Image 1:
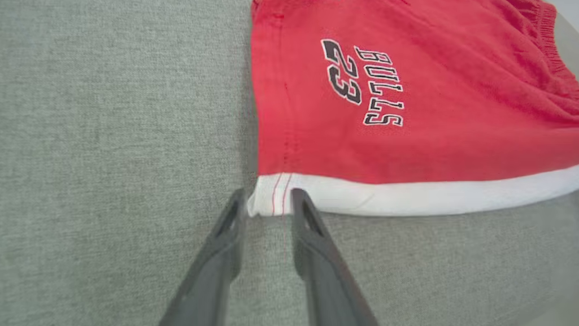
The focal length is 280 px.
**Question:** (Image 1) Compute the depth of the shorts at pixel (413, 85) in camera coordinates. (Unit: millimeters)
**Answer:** 188

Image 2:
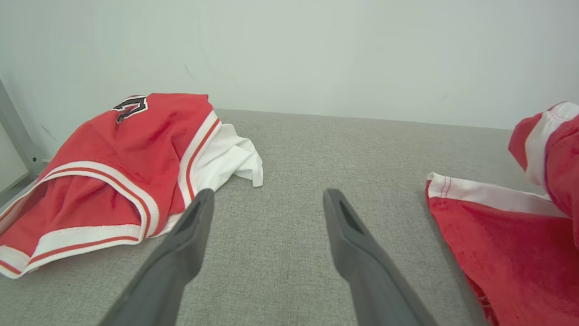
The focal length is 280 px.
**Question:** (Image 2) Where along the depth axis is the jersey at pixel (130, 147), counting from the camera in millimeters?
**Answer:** 238

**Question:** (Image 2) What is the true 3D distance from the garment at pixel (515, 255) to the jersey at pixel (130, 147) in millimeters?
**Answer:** 337

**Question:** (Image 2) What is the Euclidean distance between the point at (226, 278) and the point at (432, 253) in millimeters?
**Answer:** 168

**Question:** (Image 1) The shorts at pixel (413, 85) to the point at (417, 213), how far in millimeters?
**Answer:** 83

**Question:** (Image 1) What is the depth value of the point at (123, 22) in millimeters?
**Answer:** 137

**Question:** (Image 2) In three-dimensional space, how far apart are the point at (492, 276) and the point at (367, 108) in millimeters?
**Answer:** 476

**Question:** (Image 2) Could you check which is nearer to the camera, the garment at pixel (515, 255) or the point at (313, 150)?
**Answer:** garment at pixel (515, 255)

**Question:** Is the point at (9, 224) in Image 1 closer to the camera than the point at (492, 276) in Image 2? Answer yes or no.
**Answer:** Yes.

